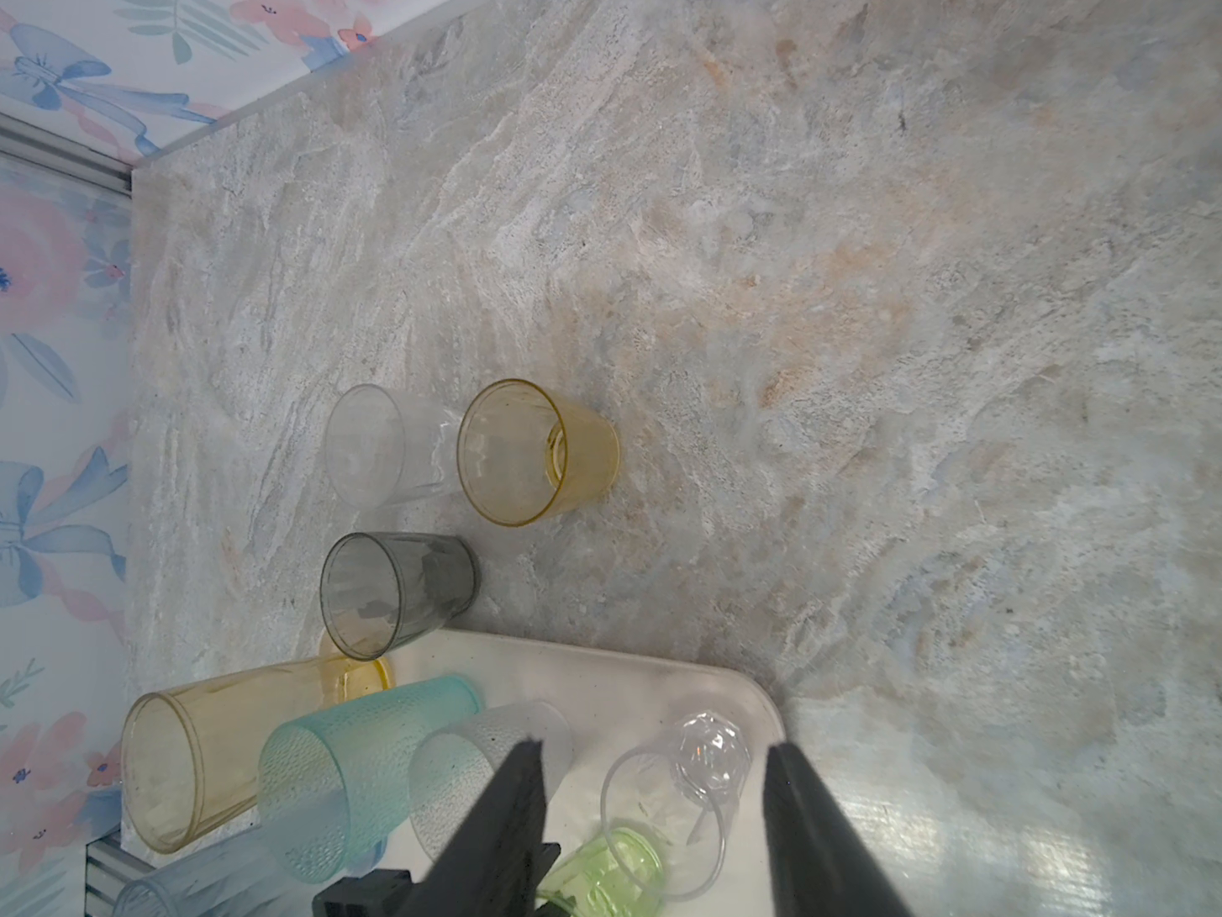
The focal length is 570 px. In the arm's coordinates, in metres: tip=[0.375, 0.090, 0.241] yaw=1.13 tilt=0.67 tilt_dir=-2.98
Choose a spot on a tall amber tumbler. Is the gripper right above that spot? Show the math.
Tall amber tumbler: at (196, 734)
Where the gripper would land: (844, 585)
Offset right in the image ≈ -0.338 m
Offset up in the image ≈ -0.082 m
Image right, in the arm's axes = (cos(yaw), sin(yaw)) = (cos(1.13), sin(1.13)) = (0.427, 0.904)
Image up, in the arm's axes = (-sin(yaw), cos(yaw)) = (-0.904, 0.427)
Move = offset right × image right + offset up × image up = -0.338 × (0.427, 0.904) + (-0.082) × (-0.904, 0.427) = (-0.070, -0.341) m
New position = tip + move = (0.375, 0.090) + (-0.070, -0.341) = (0.305, -0.251) m
Distance to move = √((-0.070)² + (-0.341)²) = 0.348 m
Lined up (within 0.02 m)? 0.348 ≥ 0.02, so no
